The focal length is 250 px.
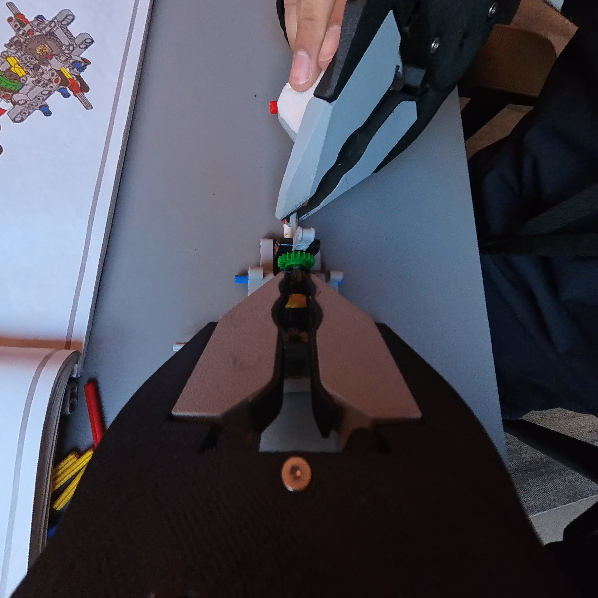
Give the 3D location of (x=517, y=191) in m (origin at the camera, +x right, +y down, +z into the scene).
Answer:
(0.199, -0.098, 0.229)

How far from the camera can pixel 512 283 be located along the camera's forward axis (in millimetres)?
234

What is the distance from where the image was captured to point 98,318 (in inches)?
5.48

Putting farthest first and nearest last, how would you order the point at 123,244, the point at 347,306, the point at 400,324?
the point at 400,324 → the point at 123,244 → the point at 347,306

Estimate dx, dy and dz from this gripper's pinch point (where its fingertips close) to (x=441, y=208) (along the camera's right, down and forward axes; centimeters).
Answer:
(12.6, -6.5, 6.9)

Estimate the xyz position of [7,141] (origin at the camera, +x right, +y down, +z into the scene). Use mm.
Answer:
(-157, -85, 135)

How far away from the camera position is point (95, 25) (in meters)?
0.157

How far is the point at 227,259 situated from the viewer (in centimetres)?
16.3

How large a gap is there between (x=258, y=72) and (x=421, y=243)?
0.183 metres

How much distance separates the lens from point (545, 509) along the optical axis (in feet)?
3.535

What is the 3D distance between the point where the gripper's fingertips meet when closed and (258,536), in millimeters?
123

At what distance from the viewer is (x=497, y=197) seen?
0.242 meters

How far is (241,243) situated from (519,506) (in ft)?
0.536

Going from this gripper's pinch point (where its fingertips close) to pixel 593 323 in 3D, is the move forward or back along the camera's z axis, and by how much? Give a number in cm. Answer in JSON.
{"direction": "forward", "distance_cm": 4.8}

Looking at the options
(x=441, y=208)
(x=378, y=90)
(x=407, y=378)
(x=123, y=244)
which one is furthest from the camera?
(x=441, y=208)

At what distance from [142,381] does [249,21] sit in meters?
0.269

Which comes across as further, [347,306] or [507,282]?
[507,282]

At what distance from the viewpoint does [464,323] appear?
0.210 meters

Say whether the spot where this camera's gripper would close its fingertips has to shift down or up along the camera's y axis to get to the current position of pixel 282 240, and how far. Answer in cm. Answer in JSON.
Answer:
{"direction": "up", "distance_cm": 1.9}

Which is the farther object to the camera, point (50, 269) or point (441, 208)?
point (441, 208)

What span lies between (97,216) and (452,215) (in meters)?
0.265

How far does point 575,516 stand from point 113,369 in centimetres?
189.6

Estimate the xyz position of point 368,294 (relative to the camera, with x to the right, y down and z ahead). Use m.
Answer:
(0.052, -0.003, 0.189)

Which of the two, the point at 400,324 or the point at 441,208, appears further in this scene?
the point at 441,208

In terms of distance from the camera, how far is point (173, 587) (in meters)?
0.037

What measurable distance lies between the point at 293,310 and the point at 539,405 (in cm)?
35.9

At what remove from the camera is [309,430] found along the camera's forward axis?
0.162m
